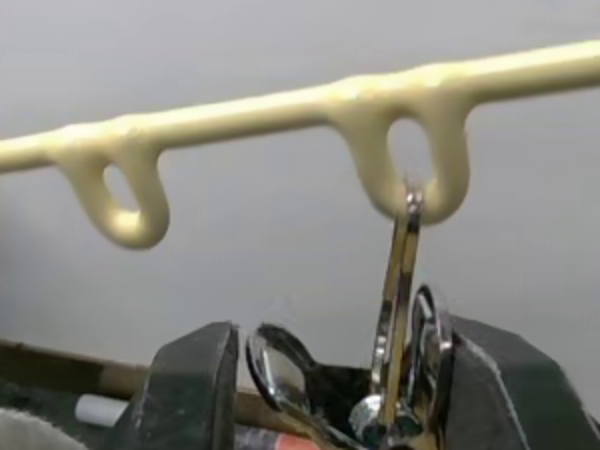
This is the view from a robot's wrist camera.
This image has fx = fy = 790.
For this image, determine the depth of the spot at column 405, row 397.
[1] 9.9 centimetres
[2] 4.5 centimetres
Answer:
1
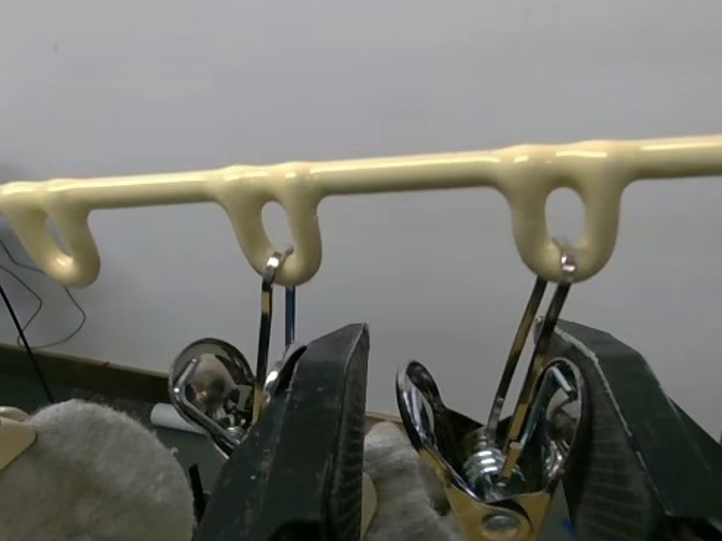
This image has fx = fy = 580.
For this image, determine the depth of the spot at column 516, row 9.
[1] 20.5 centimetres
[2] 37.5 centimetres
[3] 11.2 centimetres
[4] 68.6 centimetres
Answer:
4
